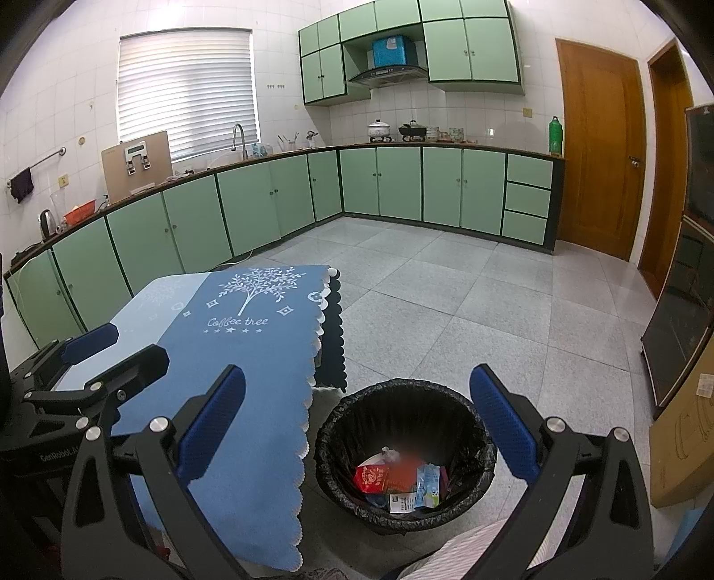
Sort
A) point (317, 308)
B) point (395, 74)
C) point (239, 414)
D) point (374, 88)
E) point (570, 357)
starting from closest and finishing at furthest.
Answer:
1. point (239, 414)
2. point (317, 308)
3. point (570, 357)
4. point (395, 74)
5. point (374, 88)

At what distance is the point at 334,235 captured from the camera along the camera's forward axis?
236.1 centimetres

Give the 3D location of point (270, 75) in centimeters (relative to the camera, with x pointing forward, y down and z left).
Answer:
(208.7, -227.7, 93.2)

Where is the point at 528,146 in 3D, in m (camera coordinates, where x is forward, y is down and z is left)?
(1.844, -1.310, -1.520)

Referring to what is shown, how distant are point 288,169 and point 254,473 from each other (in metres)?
2.326

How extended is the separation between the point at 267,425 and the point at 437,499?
487mm

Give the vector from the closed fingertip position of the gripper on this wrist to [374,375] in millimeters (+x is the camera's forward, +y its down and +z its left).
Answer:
(857, 274, -56)

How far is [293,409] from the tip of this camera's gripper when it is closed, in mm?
228

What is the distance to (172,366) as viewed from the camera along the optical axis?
369 millimetres

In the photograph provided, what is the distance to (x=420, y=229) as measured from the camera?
2.329 metres

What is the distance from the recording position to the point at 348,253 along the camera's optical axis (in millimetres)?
1992

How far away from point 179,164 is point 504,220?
273.2 cm

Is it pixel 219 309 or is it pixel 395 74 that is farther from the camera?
pixel 395 74

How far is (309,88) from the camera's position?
240.7 centimetres

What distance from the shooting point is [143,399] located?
0.994 ft

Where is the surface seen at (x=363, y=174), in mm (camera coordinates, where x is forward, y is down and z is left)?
(2492, -1148, -41)

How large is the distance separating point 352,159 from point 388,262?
132.9cm

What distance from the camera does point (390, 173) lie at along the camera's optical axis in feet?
7.611

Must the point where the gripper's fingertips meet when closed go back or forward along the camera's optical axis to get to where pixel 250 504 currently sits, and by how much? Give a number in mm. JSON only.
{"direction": "forward", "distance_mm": 75}

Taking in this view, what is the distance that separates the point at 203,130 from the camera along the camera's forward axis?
182.4 cm

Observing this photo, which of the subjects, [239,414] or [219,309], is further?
[219,309]

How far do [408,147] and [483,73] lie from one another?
3.157 feet

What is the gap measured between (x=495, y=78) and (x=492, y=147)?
2.003 feet

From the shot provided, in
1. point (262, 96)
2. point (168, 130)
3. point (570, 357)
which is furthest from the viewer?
point (262, 96)

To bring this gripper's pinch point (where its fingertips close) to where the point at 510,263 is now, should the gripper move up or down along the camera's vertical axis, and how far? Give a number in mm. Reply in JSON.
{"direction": "up", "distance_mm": 233}

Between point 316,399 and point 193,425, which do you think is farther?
point 316,399

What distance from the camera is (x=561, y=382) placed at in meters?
0.804
